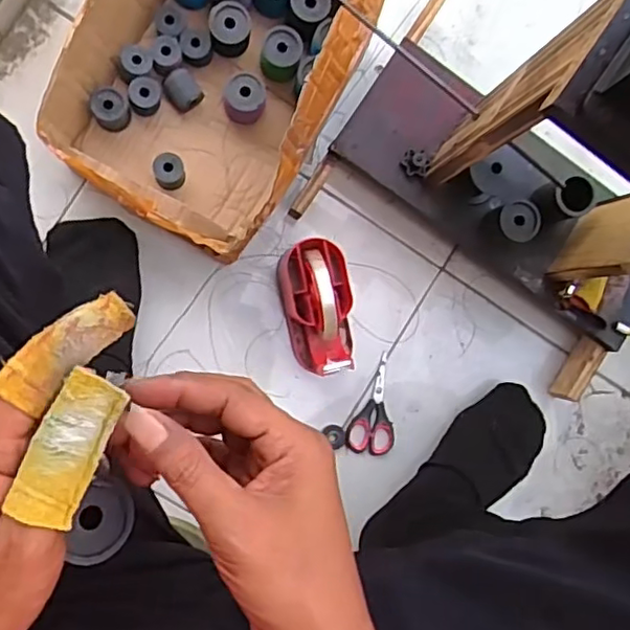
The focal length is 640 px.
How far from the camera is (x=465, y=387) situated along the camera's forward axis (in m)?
0.80

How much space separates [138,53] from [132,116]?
0.07 metres

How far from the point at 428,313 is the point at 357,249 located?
0.381 ft

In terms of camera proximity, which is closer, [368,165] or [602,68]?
[602,68]

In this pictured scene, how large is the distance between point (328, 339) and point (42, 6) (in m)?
0.49

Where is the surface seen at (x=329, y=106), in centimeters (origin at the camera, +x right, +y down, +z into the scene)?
(1.4, -21.3, 65.6)

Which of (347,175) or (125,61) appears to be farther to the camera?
(347,175)

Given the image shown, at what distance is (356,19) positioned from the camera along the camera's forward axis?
2.094 feet

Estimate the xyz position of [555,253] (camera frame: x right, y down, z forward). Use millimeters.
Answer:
(272, -69, 729)

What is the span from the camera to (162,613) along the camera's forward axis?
385 mm

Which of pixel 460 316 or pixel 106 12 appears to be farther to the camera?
pixel 460 316

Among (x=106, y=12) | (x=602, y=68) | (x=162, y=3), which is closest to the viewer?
(x=602, y=68)

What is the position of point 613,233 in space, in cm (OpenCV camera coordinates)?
(29.8, -8.1, 64.3)

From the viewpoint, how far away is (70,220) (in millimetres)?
722

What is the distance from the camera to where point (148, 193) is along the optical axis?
62.5 centimetres

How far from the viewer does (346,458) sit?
2.515 ft

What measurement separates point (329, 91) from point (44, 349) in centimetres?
45.1

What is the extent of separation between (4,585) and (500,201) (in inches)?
23.69

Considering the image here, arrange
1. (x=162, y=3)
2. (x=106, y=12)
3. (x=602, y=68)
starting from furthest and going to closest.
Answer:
(x=162, y=3), (x=106, y=12), (x=602, y=68)

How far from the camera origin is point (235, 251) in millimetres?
731

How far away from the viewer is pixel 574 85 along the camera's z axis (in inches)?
15.43

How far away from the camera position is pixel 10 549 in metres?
0.28

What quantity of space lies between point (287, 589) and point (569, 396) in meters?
0.57
